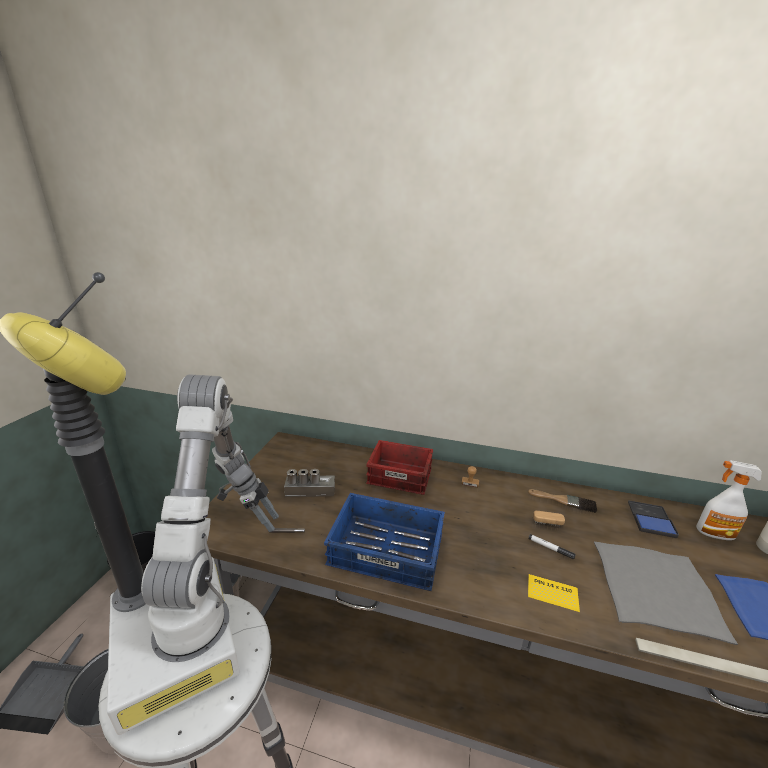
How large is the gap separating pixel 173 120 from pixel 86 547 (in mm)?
1984

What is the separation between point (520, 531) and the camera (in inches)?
51.10

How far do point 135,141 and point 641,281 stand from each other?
174.9 cm

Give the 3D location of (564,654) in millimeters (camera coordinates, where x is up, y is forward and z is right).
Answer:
(-718, 1078, 479)

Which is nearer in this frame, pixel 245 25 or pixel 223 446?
pixel 223 446

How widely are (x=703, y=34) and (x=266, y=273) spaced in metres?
1.38

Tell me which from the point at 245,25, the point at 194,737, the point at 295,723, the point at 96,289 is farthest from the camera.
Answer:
the point at 96,289

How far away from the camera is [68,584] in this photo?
77.08 inches

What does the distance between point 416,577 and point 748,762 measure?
4.278ft

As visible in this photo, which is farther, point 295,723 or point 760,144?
point 295,723

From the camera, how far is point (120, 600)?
893 millimetres

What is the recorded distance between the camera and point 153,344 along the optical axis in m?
1.79

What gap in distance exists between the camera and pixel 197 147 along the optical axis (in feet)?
4.55

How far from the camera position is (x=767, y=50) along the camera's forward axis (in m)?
0.95

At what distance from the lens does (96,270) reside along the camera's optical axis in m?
1.71

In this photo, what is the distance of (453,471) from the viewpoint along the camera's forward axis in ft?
5.16

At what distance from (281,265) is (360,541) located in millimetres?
991

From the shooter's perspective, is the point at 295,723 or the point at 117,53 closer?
the point at 117,53

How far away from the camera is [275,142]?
1315mm

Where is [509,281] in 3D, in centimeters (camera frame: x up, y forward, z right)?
(32.8, 130.1, 40.2)

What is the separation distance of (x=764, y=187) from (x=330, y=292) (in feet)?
4.14

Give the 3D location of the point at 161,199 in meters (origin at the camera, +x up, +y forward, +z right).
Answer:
(0.681, 1.500, -0.822)

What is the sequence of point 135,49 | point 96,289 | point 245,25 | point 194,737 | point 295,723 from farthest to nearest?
point 96,289, point 295,723, point 135,49, point 245,25, point 194,737
